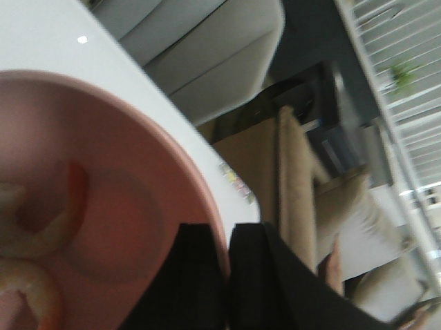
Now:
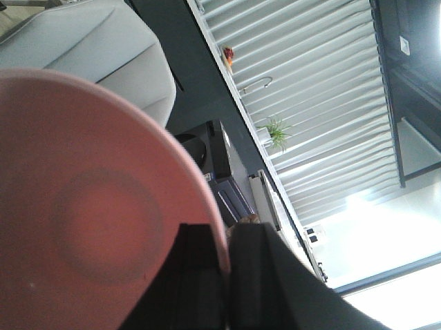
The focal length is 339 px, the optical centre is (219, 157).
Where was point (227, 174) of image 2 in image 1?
[335, 122]
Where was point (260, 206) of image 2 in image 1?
[372, 159]
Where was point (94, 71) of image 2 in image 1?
[200, 5]
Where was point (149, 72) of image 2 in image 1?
[256, 3]
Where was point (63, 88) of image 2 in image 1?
moved
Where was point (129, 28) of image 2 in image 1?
out of view
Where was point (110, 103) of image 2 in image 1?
moved
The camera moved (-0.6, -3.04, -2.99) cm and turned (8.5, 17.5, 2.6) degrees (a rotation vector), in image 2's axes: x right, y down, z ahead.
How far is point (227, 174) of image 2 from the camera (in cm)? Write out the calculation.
Same point in image 1: (335, 122)
Lens distortion: small
Without the rotation = (335, 122) rotated by (-8.5, -17.5, -2.6) degrees = (226, 171)
Parallax in y = 171 - 174 = -3 px, too small to triangulate
Estimated depth ~ 189.6 cm
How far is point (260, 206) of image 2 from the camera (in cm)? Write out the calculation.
Same point in image 1: (372, 159)
Lens distortion: small
Without the rotation = (372, 159) rotated by (-8.5, -17.5, -2.6) degrees = (261, 204)
Parallax in y = 204 - 206 = -2 px, too small to triangulate
Estimated depth ~ 218.9 cm
